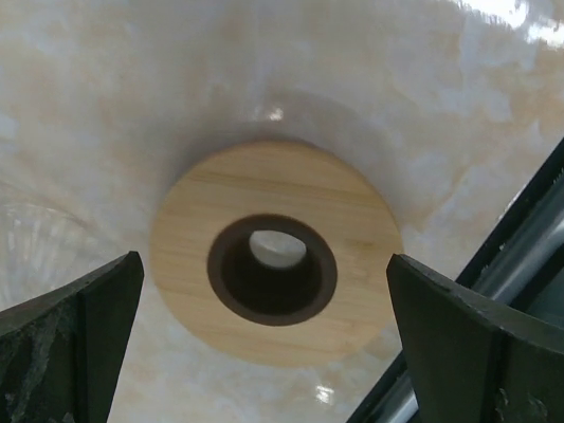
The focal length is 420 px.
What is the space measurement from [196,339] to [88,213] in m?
0.098

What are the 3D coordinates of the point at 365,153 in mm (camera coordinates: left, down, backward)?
(-37, -26, -187)

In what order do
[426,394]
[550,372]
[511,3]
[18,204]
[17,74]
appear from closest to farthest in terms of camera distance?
1. [550,372]
2. [426,394]
3. [511,3]
4. [17,74]
5. [18,204]

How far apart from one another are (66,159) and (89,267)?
0.065 metres

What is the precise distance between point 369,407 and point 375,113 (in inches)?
7.38

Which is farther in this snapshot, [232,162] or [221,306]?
[221,306]

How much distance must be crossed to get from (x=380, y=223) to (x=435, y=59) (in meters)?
0.070

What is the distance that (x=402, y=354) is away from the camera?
0.785 ft

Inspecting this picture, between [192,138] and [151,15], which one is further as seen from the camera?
[192,138]

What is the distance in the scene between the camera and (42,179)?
0.214m

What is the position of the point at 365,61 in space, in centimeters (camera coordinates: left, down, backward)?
(-3.4, -6.2, -16.9)

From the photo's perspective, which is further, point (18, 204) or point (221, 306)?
point (18, 204)

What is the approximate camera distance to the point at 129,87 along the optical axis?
186 mm

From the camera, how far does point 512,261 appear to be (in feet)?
0.660

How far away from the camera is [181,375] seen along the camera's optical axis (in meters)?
0.267

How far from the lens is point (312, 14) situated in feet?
0.537

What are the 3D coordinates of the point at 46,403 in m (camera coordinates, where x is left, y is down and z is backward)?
(0.049, 0.040, -0.085)

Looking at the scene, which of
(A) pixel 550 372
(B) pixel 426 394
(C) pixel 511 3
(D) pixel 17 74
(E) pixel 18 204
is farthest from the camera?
(E) pixel 18 204

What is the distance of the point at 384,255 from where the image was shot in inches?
7.02

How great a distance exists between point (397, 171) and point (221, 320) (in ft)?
0.365

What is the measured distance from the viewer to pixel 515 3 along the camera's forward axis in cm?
15.3

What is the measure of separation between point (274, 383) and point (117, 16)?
219mm

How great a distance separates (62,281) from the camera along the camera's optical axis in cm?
24.4
